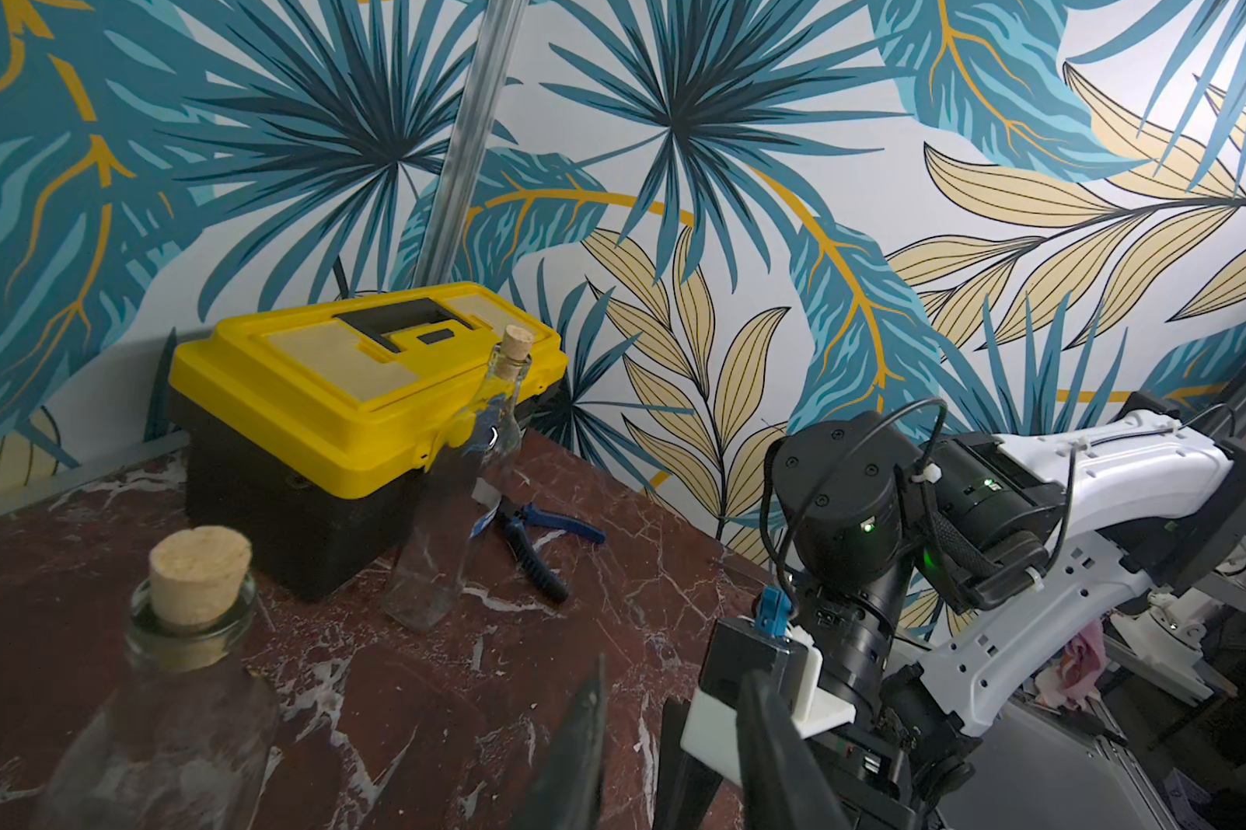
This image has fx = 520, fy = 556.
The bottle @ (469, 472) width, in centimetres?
Approximately 5.7 centimetres.
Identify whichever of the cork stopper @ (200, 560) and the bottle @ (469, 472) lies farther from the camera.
The bottle.
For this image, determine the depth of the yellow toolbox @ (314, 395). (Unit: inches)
Approximately 14.8 inches.
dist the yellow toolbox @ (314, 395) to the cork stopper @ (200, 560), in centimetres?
Approximately 25.5 centimetres.
